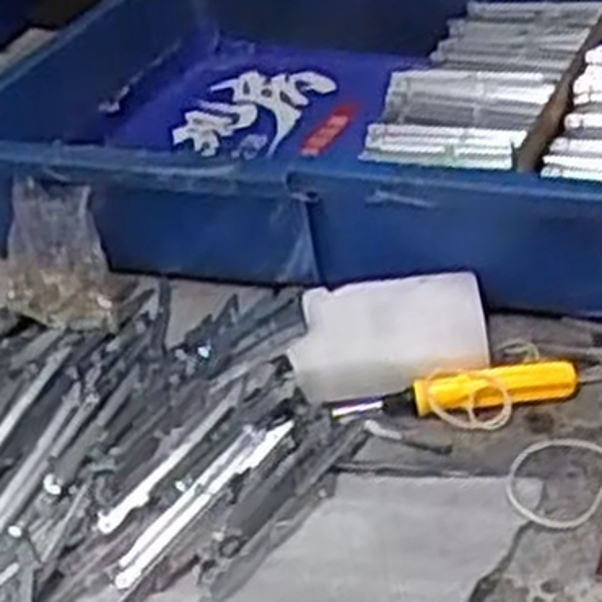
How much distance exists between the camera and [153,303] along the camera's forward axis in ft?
2.087

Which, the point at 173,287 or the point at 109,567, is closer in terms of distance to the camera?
the point at 109,567

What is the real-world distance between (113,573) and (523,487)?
0.513 feet

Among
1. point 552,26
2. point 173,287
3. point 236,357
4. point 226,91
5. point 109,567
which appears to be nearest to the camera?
point 109,567

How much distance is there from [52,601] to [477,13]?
432mm

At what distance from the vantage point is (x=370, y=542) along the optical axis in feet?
1.556

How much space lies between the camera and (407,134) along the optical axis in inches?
24.87

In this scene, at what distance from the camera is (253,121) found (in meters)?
0.780

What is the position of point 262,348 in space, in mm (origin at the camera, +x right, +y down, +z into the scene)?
(-17, 22, 578)

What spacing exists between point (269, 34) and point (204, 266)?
0.244 meters

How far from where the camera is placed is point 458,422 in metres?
0.529

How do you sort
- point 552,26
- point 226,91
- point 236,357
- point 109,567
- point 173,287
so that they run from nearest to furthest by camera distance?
point 109,567, point 236,357, point 173,287, point 552,26, point 226,91

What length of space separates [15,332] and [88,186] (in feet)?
0.258

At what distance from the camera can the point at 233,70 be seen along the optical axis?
832 millimetres

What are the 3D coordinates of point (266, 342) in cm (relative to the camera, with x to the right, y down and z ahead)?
(-1.5, 1.9, 58.4)

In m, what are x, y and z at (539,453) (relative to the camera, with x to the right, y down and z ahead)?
(0.095, 0.061, 0.503)

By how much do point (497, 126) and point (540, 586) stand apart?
26.5cm

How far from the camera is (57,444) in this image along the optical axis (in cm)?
51.5

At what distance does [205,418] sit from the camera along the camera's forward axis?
1.740 ft

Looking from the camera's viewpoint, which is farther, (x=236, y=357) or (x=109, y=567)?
(x=236, y=357)

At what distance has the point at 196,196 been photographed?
60.5 centimetres

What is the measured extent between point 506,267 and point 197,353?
0.142m
